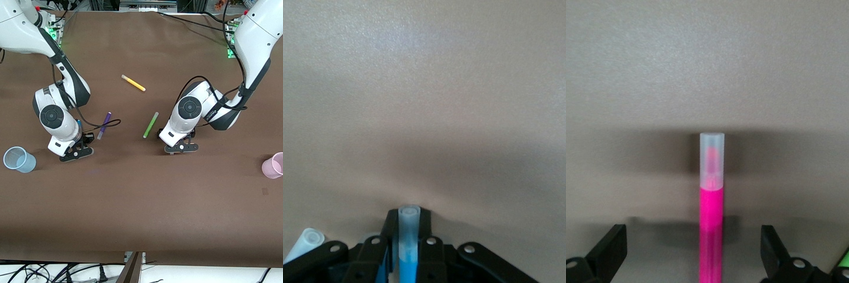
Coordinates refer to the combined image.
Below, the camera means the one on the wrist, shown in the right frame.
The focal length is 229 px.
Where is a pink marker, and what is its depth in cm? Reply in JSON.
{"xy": [711, 201], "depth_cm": 14.6}
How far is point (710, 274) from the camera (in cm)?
15.5
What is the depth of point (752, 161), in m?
0.15
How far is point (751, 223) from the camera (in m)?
0.16
